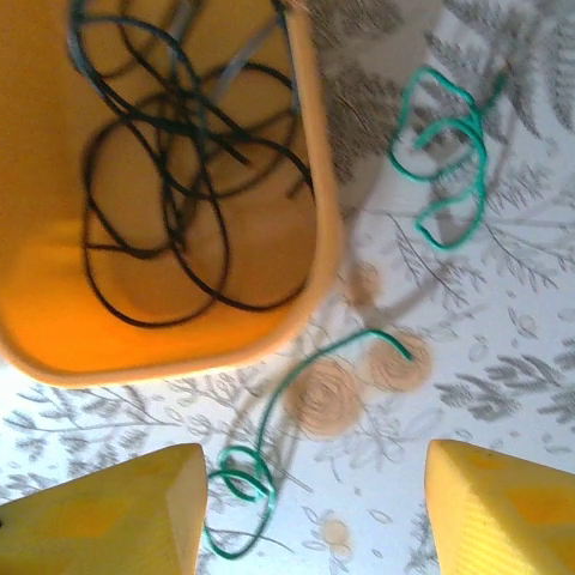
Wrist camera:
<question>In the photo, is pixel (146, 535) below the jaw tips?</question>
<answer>Yes</answer>
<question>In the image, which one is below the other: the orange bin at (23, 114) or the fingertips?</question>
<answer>The fingertips</answer>
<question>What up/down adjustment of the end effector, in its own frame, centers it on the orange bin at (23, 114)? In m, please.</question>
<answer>0.052 metres up</answer>
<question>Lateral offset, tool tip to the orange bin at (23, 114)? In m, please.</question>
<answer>0.143 metres to the left</answer>
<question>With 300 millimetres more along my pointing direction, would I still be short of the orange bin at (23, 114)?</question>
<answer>No</answer>
